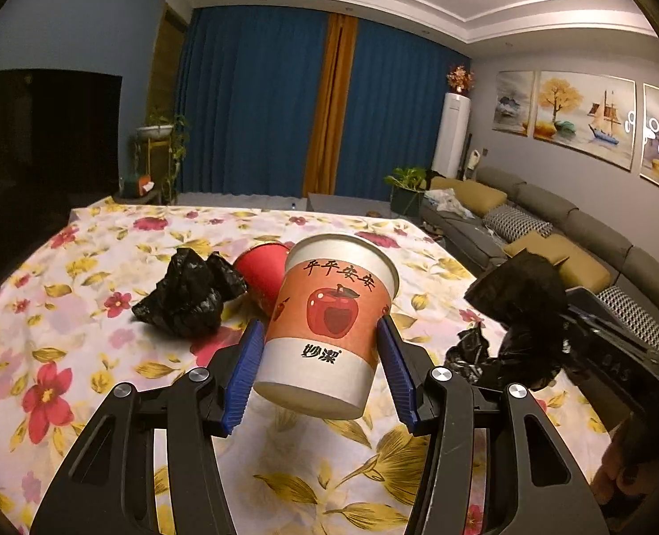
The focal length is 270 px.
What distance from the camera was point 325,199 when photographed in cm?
192.4

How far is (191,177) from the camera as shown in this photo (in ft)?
9.362

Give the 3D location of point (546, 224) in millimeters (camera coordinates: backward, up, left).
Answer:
(-1644, 320, -1755)

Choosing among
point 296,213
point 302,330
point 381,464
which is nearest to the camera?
point 302,330

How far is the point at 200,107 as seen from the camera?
247.9 centimetres

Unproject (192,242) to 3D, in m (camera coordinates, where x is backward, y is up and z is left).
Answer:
(-0.384, 0.038, 0.214)

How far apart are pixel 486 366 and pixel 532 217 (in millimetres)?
2346

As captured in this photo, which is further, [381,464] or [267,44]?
[267,44]

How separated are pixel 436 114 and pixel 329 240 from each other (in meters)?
3.727

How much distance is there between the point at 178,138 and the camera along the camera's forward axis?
182.2 cm

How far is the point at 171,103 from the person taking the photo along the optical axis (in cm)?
230.2

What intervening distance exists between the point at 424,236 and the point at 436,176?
2605mm

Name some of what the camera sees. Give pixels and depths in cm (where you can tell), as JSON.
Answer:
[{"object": "floral tablecloth", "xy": [80, 329]}, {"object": "red cup", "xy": [262, 276], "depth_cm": 25.4}]

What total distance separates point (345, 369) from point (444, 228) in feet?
7.315

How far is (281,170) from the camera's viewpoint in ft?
9.988

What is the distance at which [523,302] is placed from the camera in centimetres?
15.4

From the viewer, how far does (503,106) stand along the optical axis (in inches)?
88.81

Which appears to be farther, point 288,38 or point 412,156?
point 412,156
